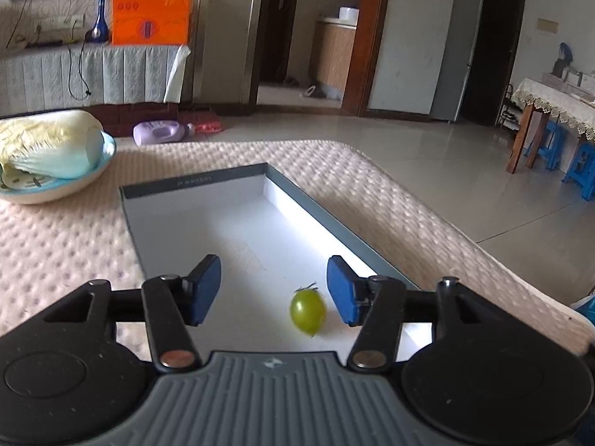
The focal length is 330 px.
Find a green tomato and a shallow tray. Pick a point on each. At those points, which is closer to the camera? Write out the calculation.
Green tomato: pixel (308, 312), depth ≈ 21.4 cm
Shallow tray: pixel (197, 185), depth ≈ 34.0 cm
Compare the depths: 21.4 < 34.0
Answer: green tomato
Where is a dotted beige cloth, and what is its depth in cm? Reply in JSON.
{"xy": [15, 244], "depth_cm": 24.7}
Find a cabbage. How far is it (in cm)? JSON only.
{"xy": [41, 148], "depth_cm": 31.3}
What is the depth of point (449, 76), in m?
2.789
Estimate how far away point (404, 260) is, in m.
0.314
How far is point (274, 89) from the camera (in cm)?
308.7
